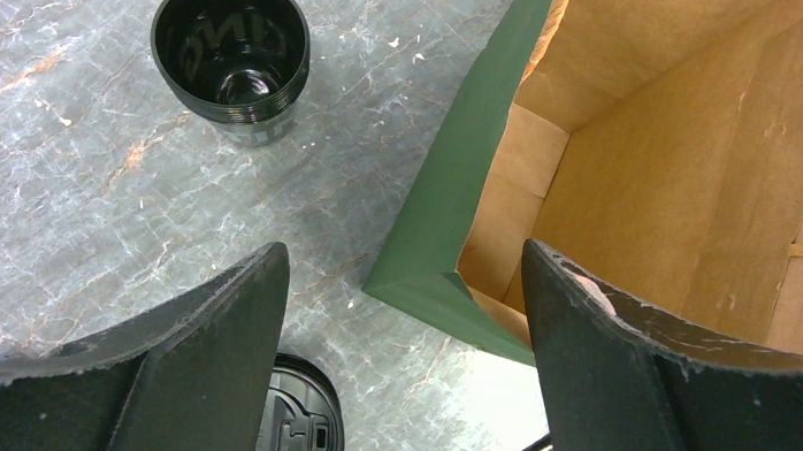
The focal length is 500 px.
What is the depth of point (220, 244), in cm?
37.6
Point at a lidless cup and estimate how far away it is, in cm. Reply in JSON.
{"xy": [230, 46], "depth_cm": 35.7}
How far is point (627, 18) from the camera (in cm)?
28.1
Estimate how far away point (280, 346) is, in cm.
36.9
